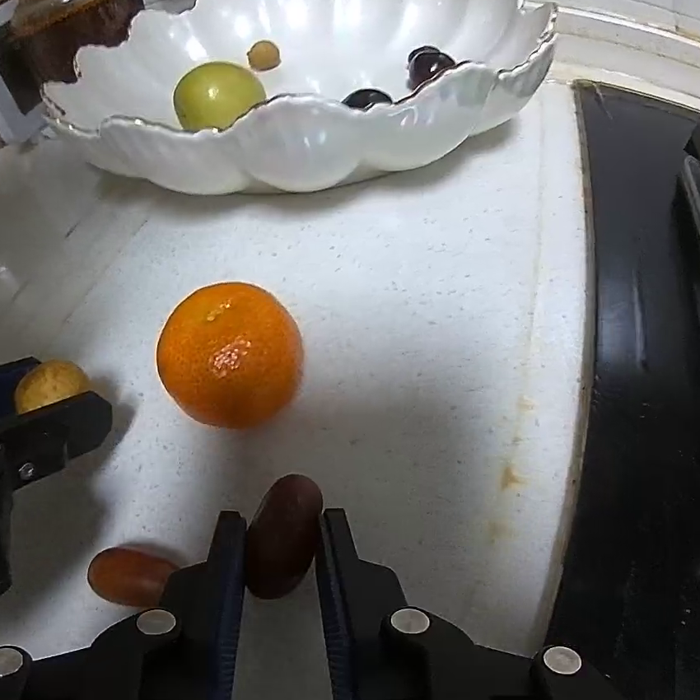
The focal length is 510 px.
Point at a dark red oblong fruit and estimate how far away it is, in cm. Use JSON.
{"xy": [279, 536], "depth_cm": 11.9}
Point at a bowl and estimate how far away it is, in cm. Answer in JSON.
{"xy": [343, 35], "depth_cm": 30.8}
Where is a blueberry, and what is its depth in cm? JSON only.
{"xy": [366, 94], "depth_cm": 21.5}
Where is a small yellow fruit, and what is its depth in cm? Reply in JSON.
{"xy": [55, 380], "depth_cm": 14.7}
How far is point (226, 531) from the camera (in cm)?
11.0
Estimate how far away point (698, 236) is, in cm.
16.0
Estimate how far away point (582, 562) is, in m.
0.11
